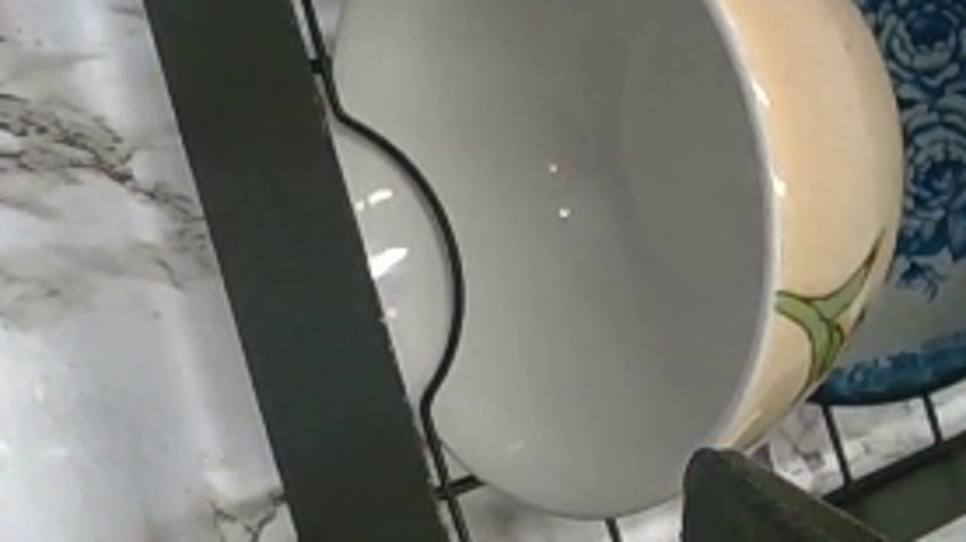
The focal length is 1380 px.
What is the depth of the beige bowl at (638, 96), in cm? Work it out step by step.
Real size ≈ 8.3 cm
Edges: (447, 209), (888, 82)
Apparent size = √((888 − 447)² + (209 − 82)²) = 459 px
Depth = focal length × real size / apparent size = 1380 × 8.3 / 459 = 25.0 cm
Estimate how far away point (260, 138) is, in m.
0.239
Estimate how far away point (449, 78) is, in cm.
25.7
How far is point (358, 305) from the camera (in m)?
0.220
